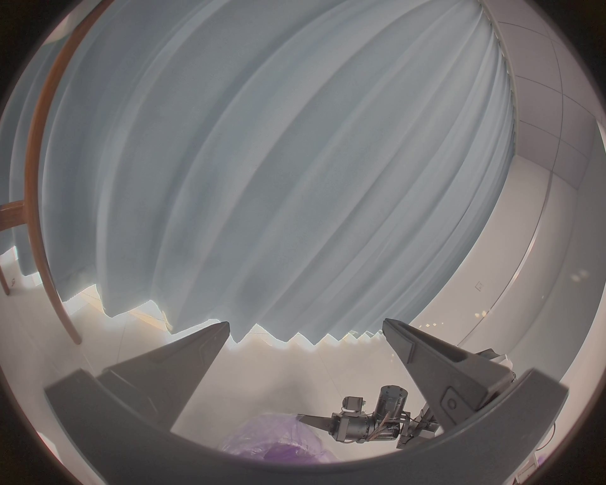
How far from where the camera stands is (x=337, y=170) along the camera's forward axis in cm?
36.0

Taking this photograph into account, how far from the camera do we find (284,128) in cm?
23.1

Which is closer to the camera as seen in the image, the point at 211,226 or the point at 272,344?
the point at 211,226

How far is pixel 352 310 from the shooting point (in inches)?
26.01

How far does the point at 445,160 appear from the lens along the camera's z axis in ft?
1.451

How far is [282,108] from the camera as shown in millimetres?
219

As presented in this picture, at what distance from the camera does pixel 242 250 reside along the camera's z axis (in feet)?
1.323

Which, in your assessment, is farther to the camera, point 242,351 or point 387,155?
point 242,351

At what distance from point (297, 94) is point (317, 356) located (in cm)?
93.5

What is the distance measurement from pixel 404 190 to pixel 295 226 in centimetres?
35.9

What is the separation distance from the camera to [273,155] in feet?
0.856

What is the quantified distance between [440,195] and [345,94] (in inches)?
20.37

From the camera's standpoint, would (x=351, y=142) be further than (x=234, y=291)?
No

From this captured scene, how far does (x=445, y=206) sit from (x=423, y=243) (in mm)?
208

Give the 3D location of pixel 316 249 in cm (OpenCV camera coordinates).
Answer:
(3.1, 1.4, 39.2)

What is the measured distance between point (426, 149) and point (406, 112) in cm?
16.7

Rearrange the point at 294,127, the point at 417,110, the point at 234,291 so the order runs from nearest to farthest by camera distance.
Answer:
the point at 294,127, the point at 417,110, the point at 234,291

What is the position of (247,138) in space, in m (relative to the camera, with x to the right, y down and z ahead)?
(-0.094, -0.178, 0.239)

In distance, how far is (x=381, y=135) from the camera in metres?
0.324

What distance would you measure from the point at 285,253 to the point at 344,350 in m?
0.793

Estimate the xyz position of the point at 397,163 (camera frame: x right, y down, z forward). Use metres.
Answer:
(0.275, -0.234, 0.412)

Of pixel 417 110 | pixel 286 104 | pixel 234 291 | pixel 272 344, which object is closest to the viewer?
pixel 286 104

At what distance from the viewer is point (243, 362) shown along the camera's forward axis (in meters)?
0.477
